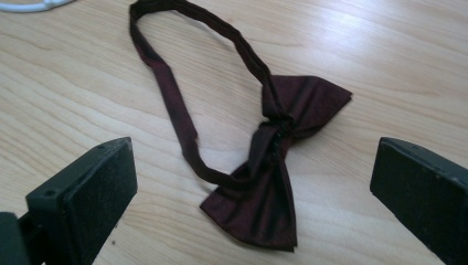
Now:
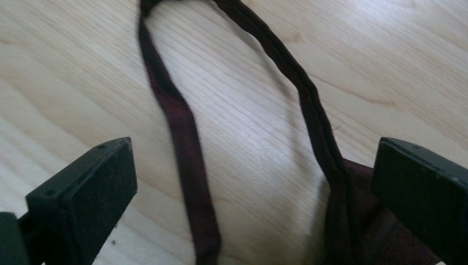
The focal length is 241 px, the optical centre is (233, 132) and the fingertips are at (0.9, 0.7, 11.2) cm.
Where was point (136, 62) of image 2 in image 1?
[131, 47]
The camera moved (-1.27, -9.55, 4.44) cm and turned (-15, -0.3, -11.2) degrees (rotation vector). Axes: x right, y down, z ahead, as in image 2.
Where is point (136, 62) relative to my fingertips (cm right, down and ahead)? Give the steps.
Same point in image 1: (131, 47)
Lens distortion: small
With the camera's turn undone = (131, 47) rotated by (15, 0.3, 11.2) degrees = (145, -55)
Parallax in y = -55 - 62 = -117 px
Pixels from centre = -55 - 132 = -187 px
Depth = (focal length · move down - pixels from centre · move ahead) / parallax = (241 · (-9.55) - (-187) · 4.44) / (-117) = (-2301.55 - (-830.28)) / (-117) = -1471.27 / (-117) = 12.6 cm
Right of the camera = (x - centre x) · depth / focal length = (136 - 233) · 12.6 / 241 = -5.1 cm
Down from the camera = (y - centre y) · depth / focal length = (62 - 132) · 12.6 / 241 = -3.7 cm
From the fingertips = (right, down, depth) - fingertips = (-5.1, -3.7, 12.6) - (0.9, 0.7, 11.2) = (-6.0, -4.4, 1.4) cm
Would the fingertips close on that exact spot? no
